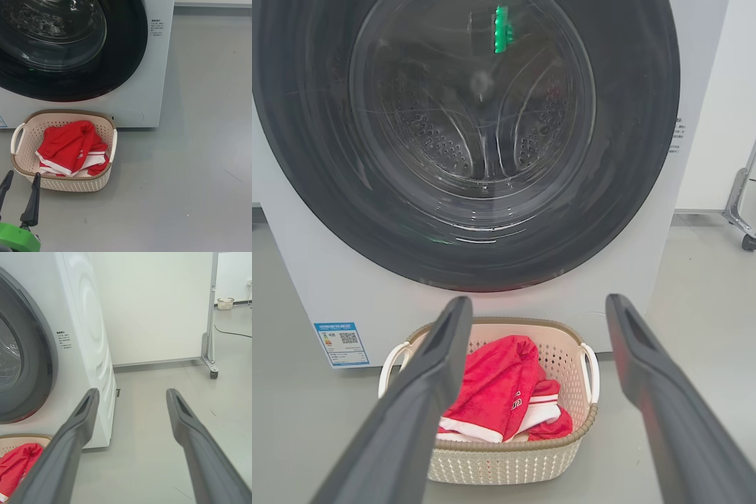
### Is the door near x=462, y=139 more distant from the camera than 60 centimeters? Write 1 for yes and 0 for no.
0

### Is the basket near x=505, y=462 more distant from the camera than 23 centimeters? Write 1 for yes and 0 for no.
1

### Is pixel x=585, y=315 more distant from the camera than 40 centimeters? Write 1 for yes and 0 for no.
1

### Is pixel x=597, y=260 more distant from the camera than 100 centimeters? Write 1 for yes and 0 for no.
0

### Is pixel x=281, y=424 more distant from the camera than 80 centimeters? Write 1 for yes and 0 for no.
0

### Is pixel x=384, y=148 more distant from the camera than 20 centimeters? Write 1 for yes and 0 for no.
1

